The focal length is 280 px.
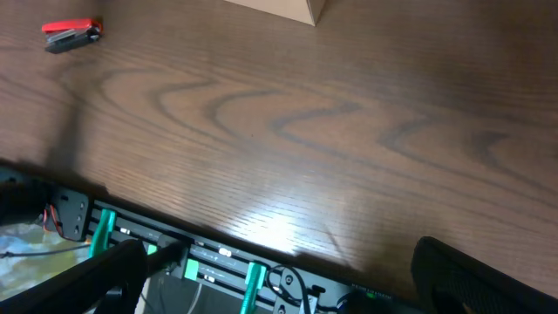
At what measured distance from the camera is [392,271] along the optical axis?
1.072ft

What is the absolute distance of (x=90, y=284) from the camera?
0.070 metres

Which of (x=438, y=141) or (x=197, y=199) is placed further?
(x=197, y=199)

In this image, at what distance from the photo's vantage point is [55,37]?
1.481 feet

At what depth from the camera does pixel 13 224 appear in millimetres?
391

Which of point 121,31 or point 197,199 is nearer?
point 197,199

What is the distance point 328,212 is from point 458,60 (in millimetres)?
229

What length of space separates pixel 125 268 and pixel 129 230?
1.184 feet

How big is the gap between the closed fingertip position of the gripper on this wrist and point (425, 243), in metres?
0.048

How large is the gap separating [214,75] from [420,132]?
27.6cm

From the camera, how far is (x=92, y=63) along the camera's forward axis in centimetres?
45.0

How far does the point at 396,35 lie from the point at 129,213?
422 millimetres

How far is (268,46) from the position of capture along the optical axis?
37.6cm

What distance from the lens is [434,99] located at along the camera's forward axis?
322 millimetres

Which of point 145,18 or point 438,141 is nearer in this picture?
point 438,141

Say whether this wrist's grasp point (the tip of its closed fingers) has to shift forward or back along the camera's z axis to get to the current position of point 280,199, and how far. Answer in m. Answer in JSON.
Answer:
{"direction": "forward", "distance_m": 0.269}

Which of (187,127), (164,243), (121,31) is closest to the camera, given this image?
(164,243)

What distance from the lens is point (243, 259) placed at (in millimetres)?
356

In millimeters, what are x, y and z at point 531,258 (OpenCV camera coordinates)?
(267, 107, 293)

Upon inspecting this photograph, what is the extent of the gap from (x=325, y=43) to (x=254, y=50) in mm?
95

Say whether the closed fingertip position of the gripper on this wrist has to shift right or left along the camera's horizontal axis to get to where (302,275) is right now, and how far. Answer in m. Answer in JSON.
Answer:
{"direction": "right", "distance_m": 0.031}

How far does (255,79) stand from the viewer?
1.241 feet

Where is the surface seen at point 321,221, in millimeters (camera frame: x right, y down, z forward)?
(55, 82, 350)

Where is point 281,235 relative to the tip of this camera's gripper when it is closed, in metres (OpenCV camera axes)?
(0.006, 0.068, 0.267)

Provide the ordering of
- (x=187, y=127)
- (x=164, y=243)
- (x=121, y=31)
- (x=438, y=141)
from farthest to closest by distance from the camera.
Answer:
(x=121, y=31) > (x=187, y=127) > (x=164, y=243) > (x=438, y=141)

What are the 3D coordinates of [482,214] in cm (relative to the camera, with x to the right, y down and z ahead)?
(22.5, 6.4, 30.6)

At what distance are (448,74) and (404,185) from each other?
0.136 meters
